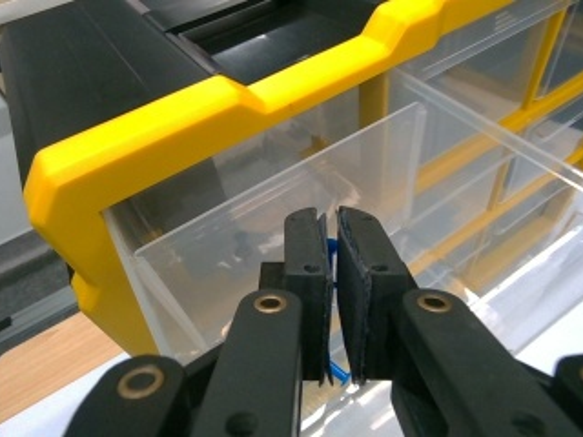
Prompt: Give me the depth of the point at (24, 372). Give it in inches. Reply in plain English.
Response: The depth of the point at (24, 372) is 17.0in.

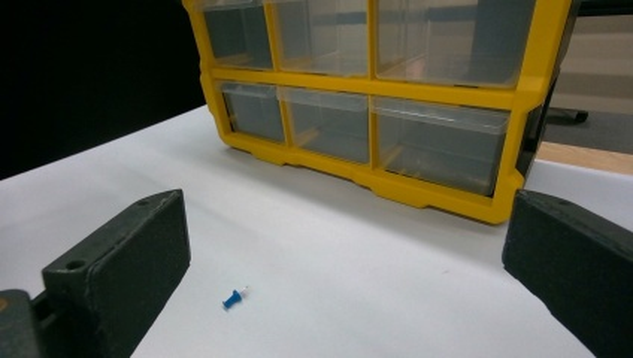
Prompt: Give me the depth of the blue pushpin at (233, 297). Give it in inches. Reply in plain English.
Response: The depth of the blue pushpin at (233, 297) is 9.6in.

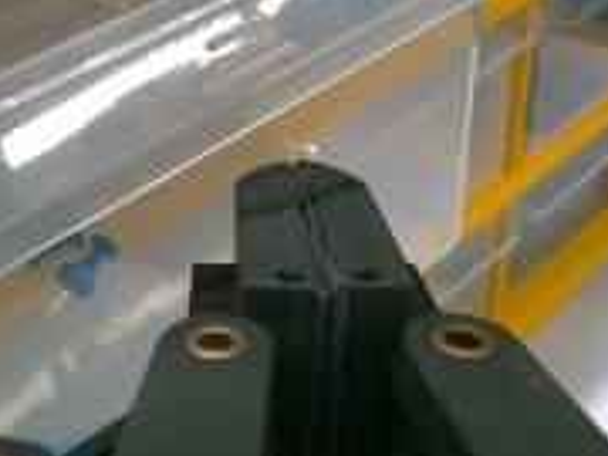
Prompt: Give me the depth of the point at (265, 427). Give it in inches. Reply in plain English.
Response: The depth of the point at (265, 427) is 2.5in.

